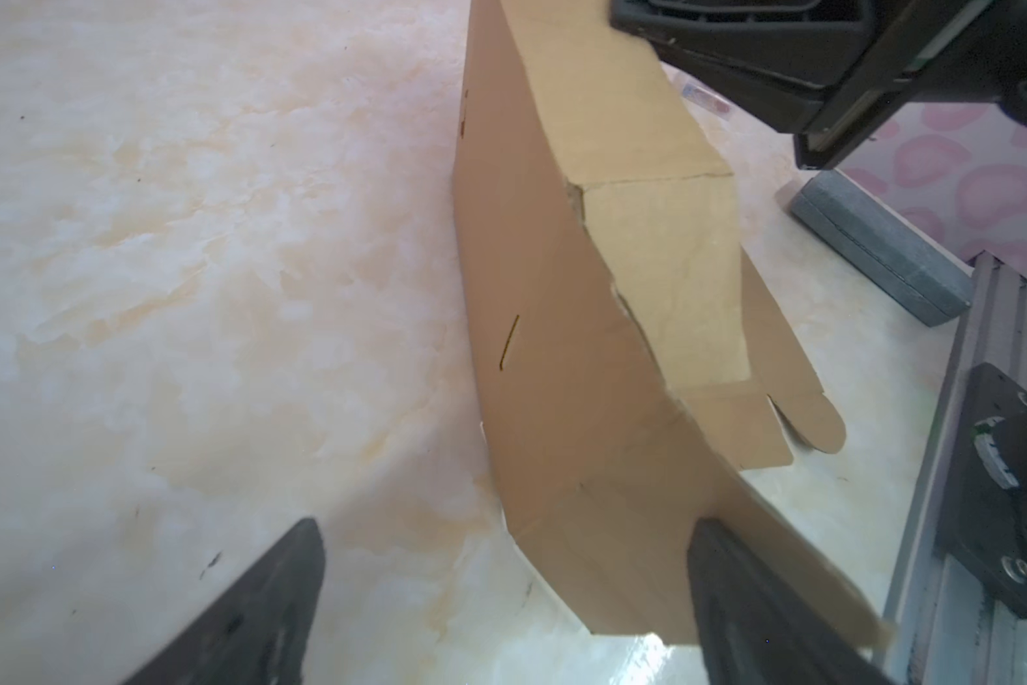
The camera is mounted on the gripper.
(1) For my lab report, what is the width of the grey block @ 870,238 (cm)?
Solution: 6.3 centimetres, roughly.
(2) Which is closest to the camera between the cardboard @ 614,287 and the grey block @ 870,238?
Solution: Looks like the cardboard.
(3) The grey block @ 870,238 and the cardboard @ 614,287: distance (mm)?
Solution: Roughly 430 millimetres in a straight line.
